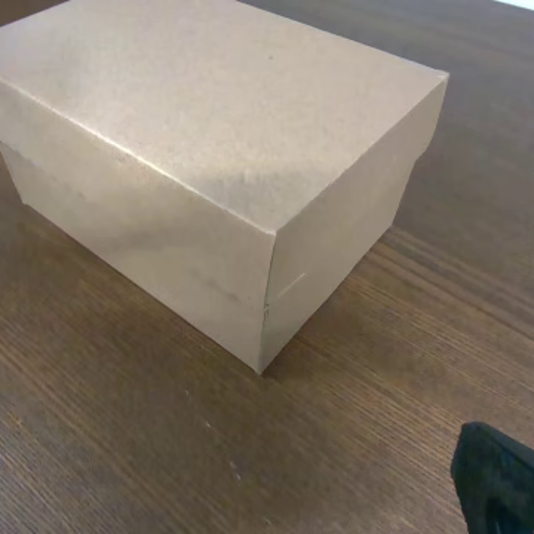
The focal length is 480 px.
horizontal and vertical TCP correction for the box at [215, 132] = left by 0.5 centimeters and up by 4.0 centimeters
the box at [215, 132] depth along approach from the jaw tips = 12.1 centimeters
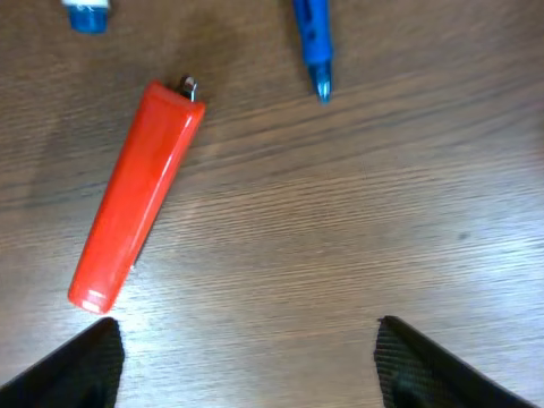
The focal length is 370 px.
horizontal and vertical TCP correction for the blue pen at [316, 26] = right by 2.4 centimeters and up by 7.2 centimeters
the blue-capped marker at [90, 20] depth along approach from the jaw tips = 8.3 centimeters
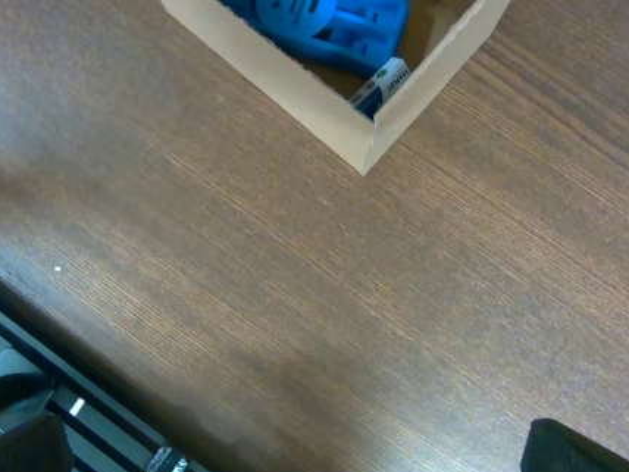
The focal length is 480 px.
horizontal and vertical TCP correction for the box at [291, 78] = left by 0.5 centimeters and up by 5.5 centimeters
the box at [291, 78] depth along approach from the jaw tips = 20.8 centimeters
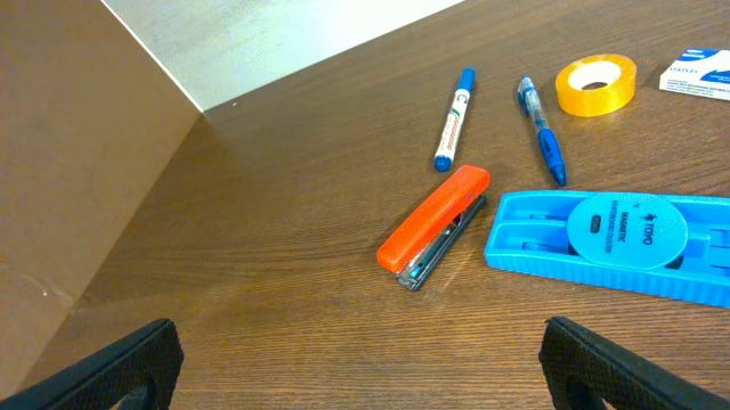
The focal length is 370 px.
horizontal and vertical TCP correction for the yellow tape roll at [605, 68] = right by 19.3 centimeters and up by 4.2 centimeters
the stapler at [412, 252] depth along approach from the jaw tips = 13.2 centimeters
